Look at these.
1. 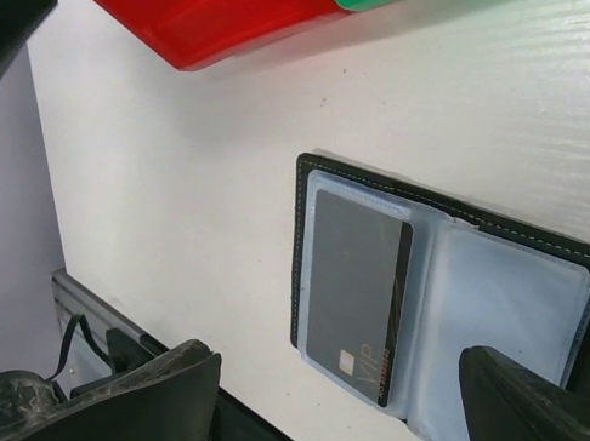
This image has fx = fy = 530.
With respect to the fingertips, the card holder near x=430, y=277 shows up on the right side of the frame.
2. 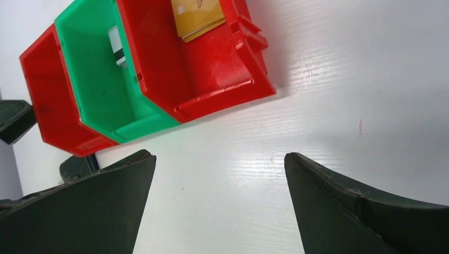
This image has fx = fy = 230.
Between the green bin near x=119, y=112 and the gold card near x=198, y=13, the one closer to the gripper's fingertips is the gold card.
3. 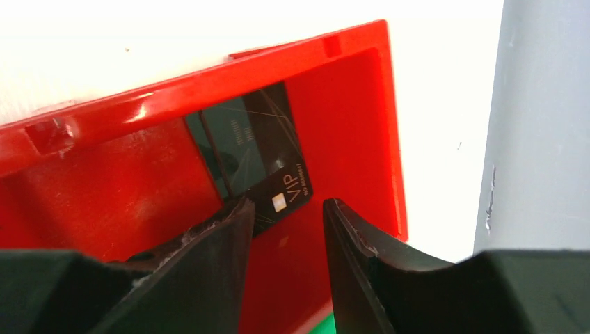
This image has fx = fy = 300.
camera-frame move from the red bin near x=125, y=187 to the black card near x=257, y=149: 6.2 cm to the right, 2.1 cm up and 3.4 cm forward
